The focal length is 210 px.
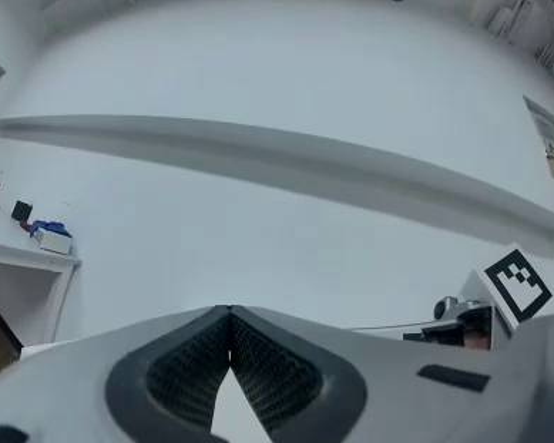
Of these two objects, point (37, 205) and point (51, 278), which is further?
point (37, 205)

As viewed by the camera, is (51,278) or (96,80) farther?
(96,80)

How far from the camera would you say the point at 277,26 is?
0.960 metres

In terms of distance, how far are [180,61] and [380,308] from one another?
4.769 ft

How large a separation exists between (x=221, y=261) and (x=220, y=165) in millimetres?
415

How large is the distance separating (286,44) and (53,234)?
145.3 centimetres

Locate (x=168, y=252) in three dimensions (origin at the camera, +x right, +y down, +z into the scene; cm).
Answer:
(-42.7, 13.4, 78.6)

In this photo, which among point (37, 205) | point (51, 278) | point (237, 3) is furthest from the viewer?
point (237, 3)

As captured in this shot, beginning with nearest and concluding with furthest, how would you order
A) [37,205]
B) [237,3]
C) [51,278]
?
[51,278], [37,205], [237,3]

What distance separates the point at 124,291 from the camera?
733 mm

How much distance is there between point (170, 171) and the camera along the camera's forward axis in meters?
0.887

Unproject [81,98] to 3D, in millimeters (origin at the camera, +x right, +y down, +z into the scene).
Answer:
(-1163, -752, 843)

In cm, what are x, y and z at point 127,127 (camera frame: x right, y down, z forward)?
(-78.7, -50.7, 90.4)

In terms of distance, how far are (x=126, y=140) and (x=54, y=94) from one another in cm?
92.4

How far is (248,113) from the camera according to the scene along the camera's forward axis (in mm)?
764

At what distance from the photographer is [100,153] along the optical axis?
3.030 ft

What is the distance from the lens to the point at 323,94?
790 millimetres

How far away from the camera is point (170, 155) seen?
2.988 feet

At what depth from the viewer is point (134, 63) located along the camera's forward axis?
90.6 cm

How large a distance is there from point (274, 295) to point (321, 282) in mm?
172

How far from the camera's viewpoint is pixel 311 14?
1004 millimetres

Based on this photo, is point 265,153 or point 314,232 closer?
point 314,232

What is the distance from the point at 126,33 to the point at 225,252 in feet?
6.214
